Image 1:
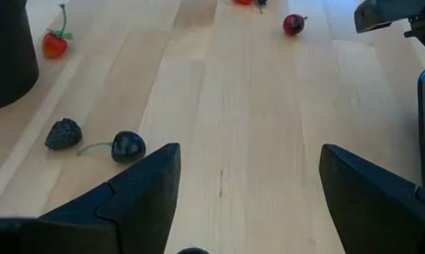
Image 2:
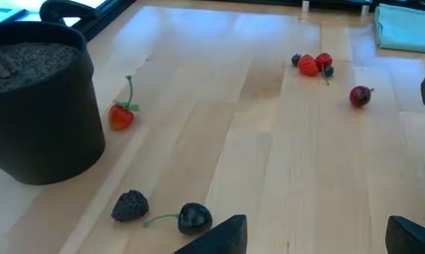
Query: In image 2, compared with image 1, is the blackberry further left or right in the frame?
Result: right
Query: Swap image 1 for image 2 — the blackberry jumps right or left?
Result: right
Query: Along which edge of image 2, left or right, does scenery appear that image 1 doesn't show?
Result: left
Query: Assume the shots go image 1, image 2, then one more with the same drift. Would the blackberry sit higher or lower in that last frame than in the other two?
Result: lower
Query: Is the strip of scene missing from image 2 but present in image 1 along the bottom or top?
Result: bottom
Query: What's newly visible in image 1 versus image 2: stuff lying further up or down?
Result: down
